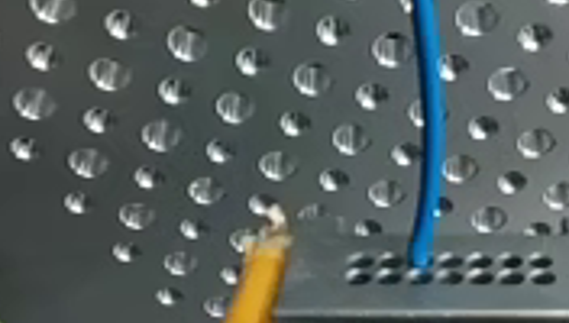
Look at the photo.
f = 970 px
Prompt: Camera-to-pixel column 554, row 192 range? Measure in inches. Round it. Answer in a sentence.
Response: It's 10 inches away.

Prompt: Please give distance of pixel column 554, row 192 from pixel column 118, row 292. Measure in inches. Round it. Tell me briefly.
Response: roughly 5 inches

Prompt: What's the distance to pixel column 389, row 221 from the camera position? Measure in inches. Round it. Tell me briefly.
Response: 10 inches or so.

Prompt: Please report the distance between the lens and pixel column 118, row 292. Measure in inches. Round it. Tell me briefly.
Response: Around 11 inches.

Prompt: Give the depth of pixel column 95, row 72 relative to the camera. Measure in inches. Round it. Tell me briefly.
Response: Close to 9 inches.

